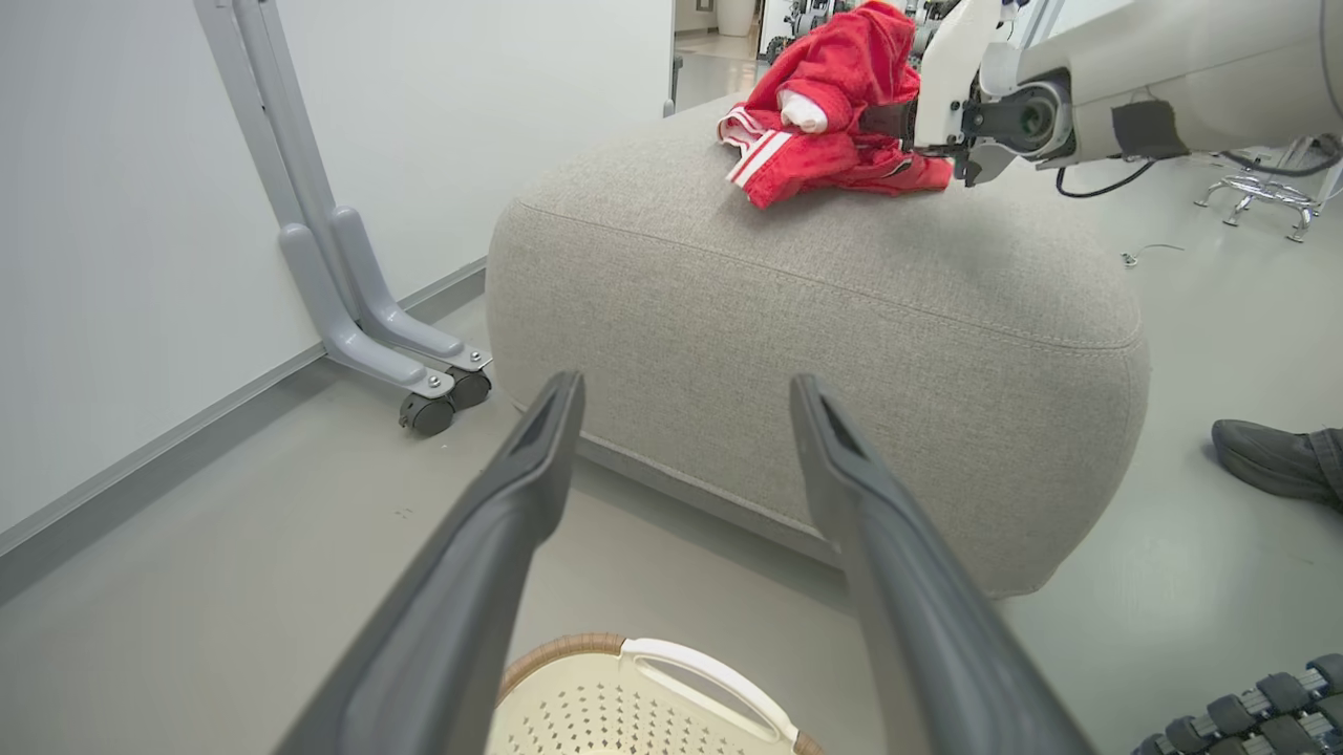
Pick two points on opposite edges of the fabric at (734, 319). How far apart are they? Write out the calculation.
Physical size ≈ 51.9 cm
Edges: (489, 266), (1144, 409)
Size in pixels = √((1144 - 489)² + (409 - 266)²) = 670 px
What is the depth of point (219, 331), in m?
0.565
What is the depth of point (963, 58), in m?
0.297
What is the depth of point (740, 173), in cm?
38.2
